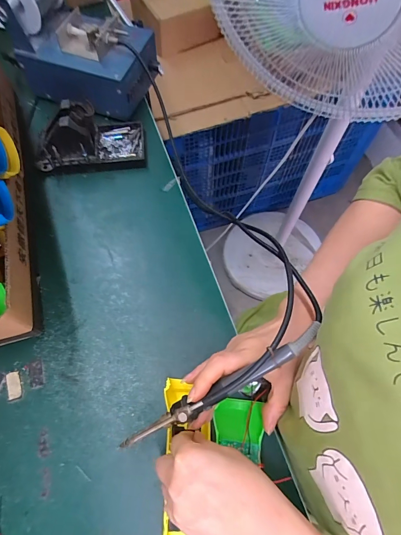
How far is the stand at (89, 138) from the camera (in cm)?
43.2
